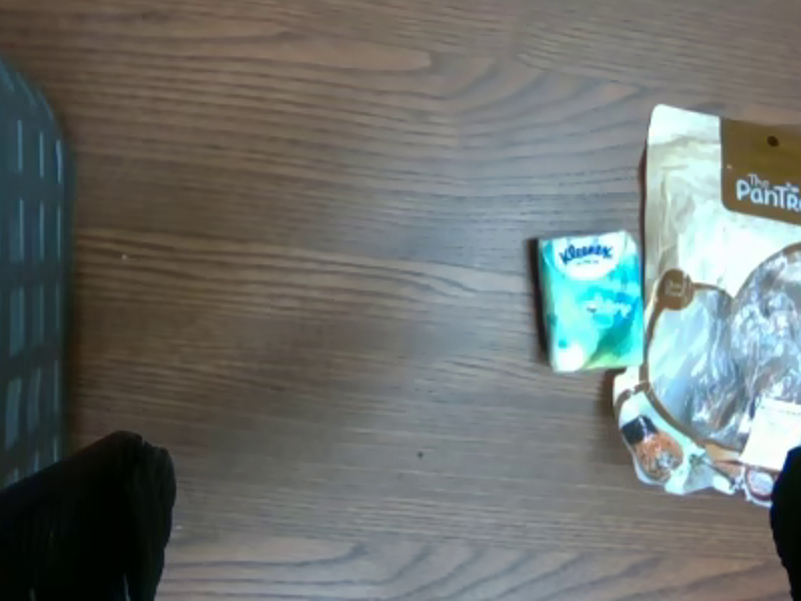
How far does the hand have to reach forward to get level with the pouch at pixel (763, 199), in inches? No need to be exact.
11 in from the fingertips.
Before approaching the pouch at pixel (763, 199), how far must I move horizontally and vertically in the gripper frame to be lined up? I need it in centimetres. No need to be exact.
Move the gripper 17 cm right and 7 cm down.
